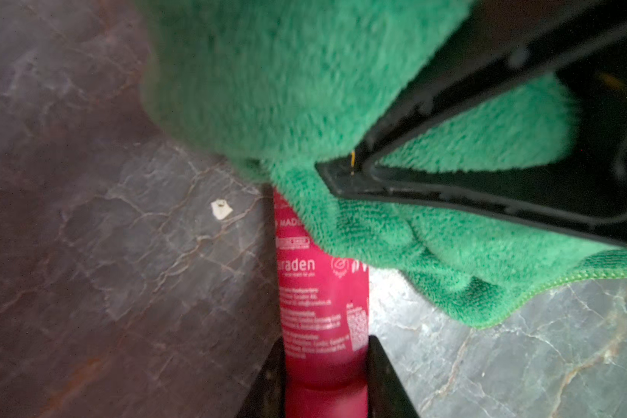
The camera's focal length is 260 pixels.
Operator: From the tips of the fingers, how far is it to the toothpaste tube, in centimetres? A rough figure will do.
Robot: approx. 3 centimeters
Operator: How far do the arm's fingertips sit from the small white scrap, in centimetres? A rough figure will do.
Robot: approx. 6 centimeters
